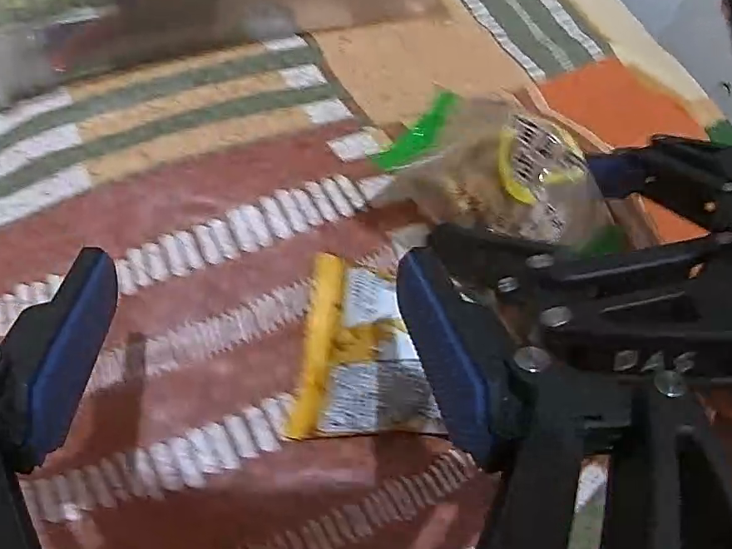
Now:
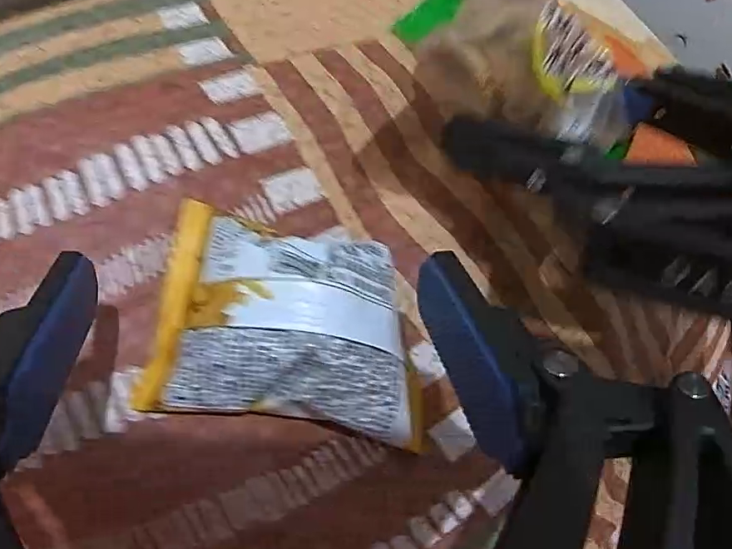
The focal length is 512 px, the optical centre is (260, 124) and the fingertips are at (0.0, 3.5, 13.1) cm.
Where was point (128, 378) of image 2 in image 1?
[279, 403]
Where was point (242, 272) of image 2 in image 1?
[383, 315]
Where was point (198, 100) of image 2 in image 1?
[328, 157]
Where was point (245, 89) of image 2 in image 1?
[368, 149]
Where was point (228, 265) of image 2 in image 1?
[369, 309]
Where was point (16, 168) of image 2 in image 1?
[163, 215]
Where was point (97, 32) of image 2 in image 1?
[227, 87]
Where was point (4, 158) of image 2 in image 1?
[150, 205]
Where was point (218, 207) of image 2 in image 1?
[350, 258]
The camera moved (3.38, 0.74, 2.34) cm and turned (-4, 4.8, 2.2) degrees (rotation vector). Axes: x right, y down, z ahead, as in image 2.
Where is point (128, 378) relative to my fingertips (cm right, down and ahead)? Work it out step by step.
Same point in image 1: (279, 403)
Lens distortion: too large to triangulate
Estimated depth ≈ 12.4 cm
Right of the camera ≈ -3.6 cm
Down from the camera ≈ 6.9 cm
From the fingertips = (right, down, depth) - fingertips = (-3.6, 6.9, 12.4) - (0.0, 3.5, 13.1) = (-3.6, 3.4, -0.7) cm
Between the fingers? no
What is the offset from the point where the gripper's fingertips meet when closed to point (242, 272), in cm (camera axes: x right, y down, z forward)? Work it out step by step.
Same point in image 1: (383, 315)
Lens distortion: too large to triangulate
Estimated depth ≈ 13.5 cm
Right of the camera = (x - centre x) · depth / focal length = (242 - 260) · 13.5 / 512 = -0.5 cm
Down from the camera = (y - centre y) · depth / focal length = (272 - 124) · 13.5 / 512 = 3.9 cm
From the fingertips = (right, down, depth) - fingertips = (-0.5, 3.9, 13.5) - (0.0, 3.5, 13.1) = (-0.5, 0.4, 0.4) cm
Between the fingers? yes
